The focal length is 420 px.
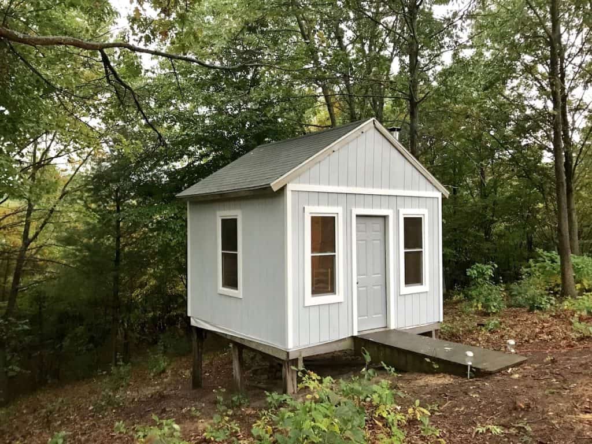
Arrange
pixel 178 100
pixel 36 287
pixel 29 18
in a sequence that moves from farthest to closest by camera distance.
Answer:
pixel 36 287 → pixel 178 100 → pixel 29 18

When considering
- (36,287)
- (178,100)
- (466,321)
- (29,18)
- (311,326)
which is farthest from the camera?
(36,287)

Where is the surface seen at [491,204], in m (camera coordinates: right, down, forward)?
(6.91, -0.62, 14.79)

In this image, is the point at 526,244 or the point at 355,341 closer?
the point at 355,341

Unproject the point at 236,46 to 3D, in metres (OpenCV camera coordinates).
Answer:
(-1.84, -5.39, 12.82)

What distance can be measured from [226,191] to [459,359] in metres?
4.39

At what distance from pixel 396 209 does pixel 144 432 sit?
17.1ft

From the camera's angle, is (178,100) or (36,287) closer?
(178,100)

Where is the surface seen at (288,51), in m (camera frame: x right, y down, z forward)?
(-0.24, -5.32, 13.05)

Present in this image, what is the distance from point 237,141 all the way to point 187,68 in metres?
2.68

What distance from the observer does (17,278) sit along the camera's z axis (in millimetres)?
14055

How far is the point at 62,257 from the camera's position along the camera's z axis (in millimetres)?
14516

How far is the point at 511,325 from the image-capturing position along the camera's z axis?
8.88 m

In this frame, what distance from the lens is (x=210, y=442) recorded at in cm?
513

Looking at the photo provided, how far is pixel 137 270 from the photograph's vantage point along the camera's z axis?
14844 mm

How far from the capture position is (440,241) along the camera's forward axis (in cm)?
812

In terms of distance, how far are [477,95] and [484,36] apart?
6.18 feet

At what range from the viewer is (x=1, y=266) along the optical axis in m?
15.7

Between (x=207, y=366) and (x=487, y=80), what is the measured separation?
35.7ft

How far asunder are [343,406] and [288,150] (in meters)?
5.23

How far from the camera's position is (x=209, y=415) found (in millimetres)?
6844

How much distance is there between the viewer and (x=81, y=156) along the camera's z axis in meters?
14.7
